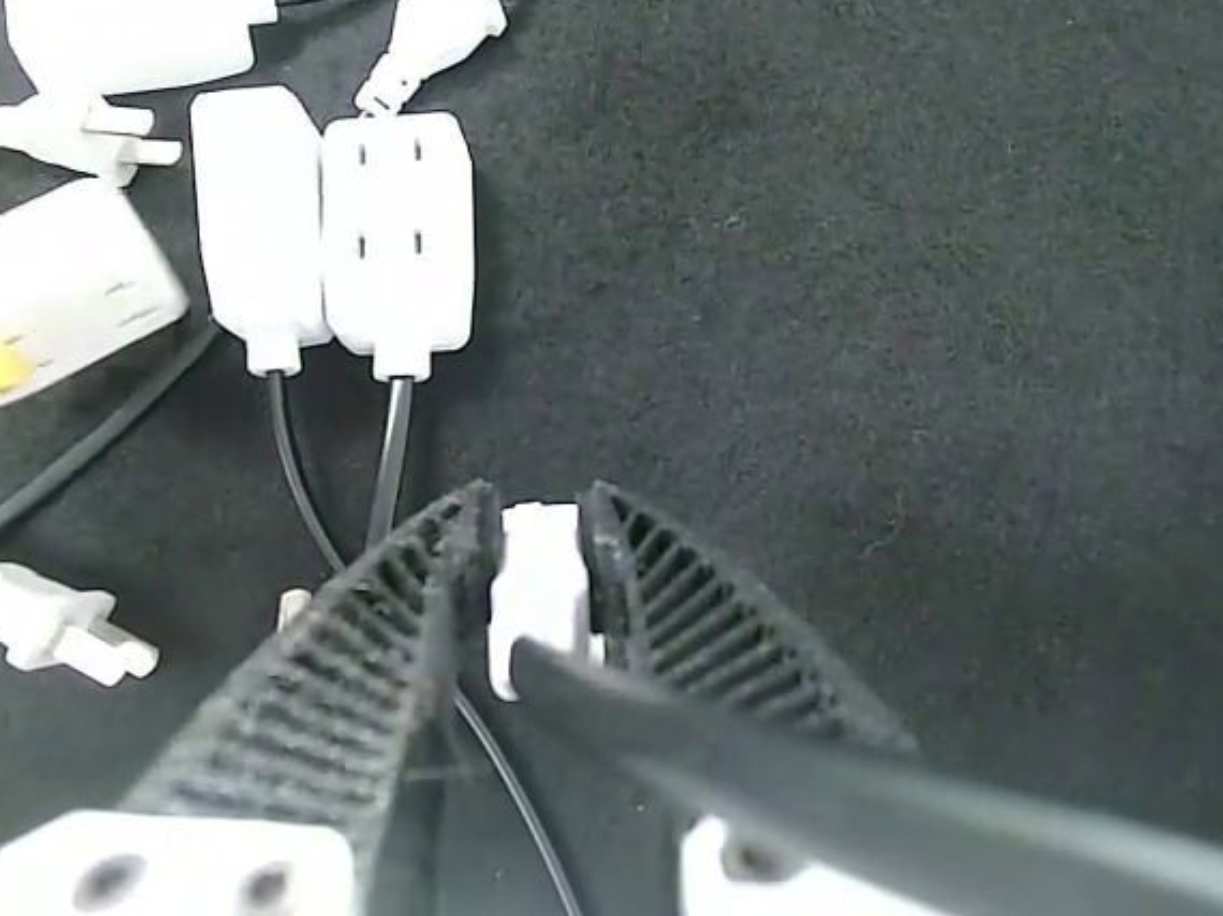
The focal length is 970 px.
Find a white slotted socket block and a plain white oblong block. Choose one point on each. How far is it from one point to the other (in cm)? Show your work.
White slotted socket block: pixel (395, 241), depth ≈ 20.1 cm
Plain white oblong block: pixel (258, 232), depth ≈ 19.3 cm
Offset in the image plane ≈ 2.5 cm
Depth offset = 20.1 - 19.3 = 0.8 cm
Straight-line distance = sqrt(offset in the image plane^2 + depth offset^2) = sqrt(2.5^2 + 0.8^2) = 2.6 cm
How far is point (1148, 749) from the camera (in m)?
0.183
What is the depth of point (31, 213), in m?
0.195
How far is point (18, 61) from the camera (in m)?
0.242
